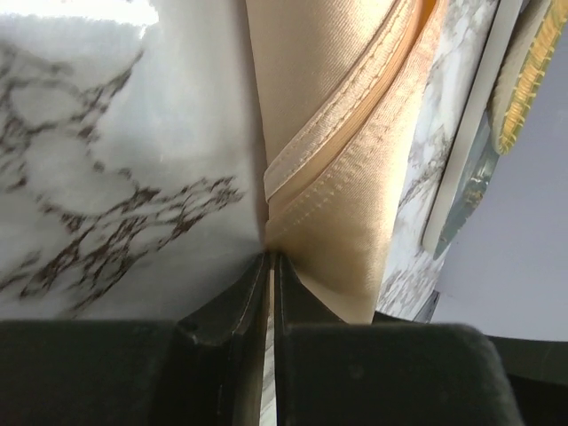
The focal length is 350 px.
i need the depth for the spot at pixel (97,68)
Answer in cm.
Around 7.3cm.

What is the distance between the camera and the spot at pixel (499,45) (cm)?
Around 30.3cm.

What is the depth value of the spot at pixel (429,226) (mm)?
Around 399mm.

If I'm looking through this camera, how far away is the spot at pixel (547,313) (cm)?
Around 61.7cm.

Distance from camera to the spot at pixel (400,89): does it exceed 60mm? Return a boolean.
True

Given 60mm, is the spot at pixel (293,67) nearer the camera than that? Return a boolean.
False

